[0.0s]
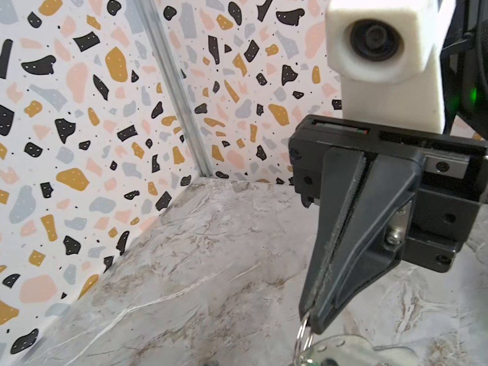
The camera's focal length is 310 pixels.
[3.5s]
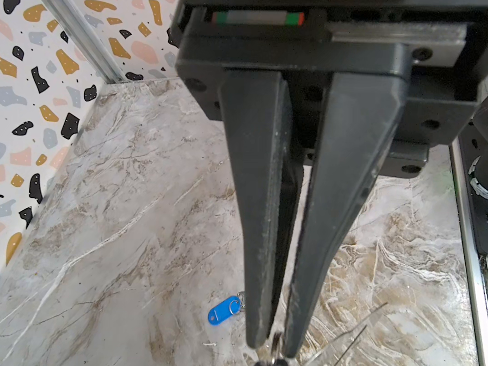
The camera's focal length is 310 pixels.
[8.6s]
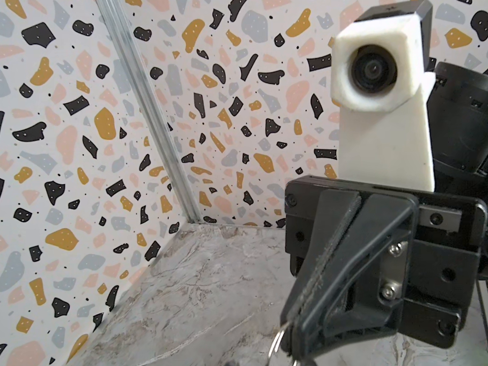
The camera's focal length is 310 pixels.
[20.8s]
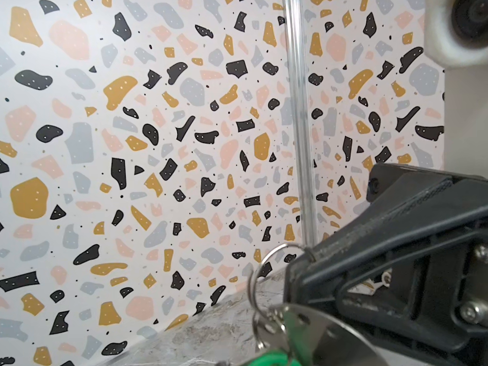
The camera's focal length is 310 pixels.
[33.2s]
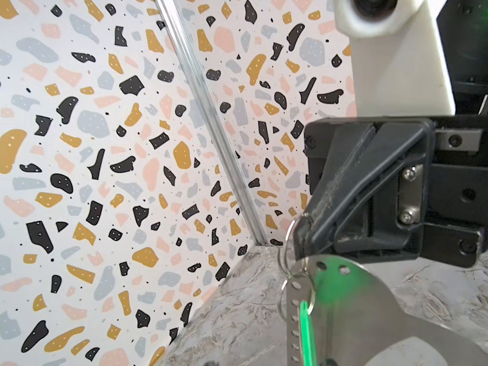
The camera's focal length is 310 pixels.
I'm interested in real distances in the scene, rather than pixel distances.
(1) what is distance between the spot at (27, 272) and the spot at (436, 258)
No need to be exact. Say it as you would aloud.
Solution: sixty-three centimetres
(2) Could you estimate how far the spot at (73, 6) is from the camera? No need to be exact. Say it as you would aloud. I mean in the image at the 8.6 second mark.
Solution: sixty-eight centimetres
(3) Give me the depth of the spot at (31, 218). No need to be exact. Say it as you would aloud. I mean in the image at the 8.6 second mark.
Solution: sixty centimetres
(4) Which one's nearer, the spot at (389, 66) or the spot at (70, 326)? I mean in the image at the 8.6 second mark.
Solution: the spot at (389, 66)
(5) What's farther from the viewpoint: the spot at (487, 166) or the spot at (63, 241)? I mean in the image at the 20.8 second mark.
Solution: the spot at (63, 241)
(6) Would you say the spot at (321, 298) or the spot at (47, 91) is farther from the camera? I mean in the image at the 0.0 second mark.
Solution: the spot at (47, 91)
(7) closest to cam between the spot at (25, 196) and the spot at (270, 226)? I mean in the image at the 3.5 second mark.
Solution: the spot at (270, 226)
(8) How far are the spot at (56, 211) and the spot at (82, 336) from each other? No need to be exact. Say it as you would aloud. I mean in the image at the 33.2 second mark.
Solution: twenty-three centimetres
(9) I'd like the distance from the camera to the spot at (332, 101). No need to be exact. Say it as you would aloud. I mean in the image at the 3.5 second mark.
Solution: eight centimetres
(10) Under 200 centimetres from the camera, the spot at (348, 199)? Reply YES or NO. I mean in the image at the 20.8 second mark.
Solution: YES
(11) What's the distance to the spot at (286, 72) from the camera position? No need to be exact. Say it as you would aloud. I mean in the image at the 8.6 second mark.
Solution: sixty-six centimetres
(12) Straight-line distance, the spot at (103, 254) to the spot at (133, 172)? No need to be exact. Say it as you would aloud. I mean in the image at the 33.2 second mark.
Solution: eighteen centimetres
